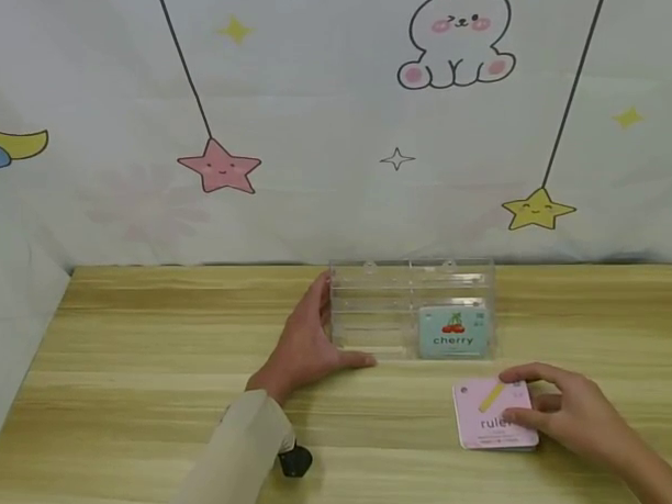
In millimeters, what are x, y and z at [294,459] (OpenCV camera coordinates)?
(-43, 232, 573)

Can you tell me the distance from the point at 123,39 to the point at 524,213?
537 millimetres

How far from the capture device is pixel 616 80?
0.538m

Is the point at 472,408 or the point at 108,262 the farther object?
the point at 108,262

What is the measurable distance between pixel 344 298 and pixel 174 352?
0.764ft

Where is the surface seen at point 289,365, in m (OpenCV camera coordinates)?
(-0.053, 0.140, 0.623)

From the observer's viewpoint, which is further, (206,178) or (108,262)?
(108,262)

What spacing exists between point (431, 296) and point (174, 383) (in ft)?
1.131

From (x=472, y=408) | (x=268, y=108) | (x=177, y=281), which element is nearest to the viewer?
(x=268, y=108)

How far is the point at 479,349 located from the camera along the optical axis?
2.232ft

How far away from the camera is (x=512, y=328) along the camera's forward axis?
71.5 cm

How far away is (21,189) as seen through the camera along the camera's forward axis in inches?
26.11

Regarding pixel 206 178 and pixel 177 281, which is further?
pixel 177 281

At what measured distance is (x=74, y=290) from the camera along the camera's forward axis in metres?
0.778

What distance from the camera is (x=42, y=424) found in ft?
2.150

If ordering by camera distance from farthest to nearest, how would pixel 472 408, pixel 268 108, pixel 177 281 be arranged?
pixel 177 281 → pixel 472 408 → pixel 268 108

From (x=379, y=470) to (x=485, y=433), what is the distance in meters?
0.123

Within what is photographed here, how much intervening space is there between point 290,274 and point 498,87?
40.4cm

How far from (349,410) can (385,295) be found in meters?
0.158

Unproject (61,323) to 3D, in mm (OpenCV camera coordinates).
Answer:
(-382, 111, 744)

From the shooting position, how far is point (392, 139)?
61.4 cm

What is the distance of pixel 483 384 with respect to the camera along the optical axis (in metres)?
0.667

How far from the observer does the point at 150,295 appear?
768 mm
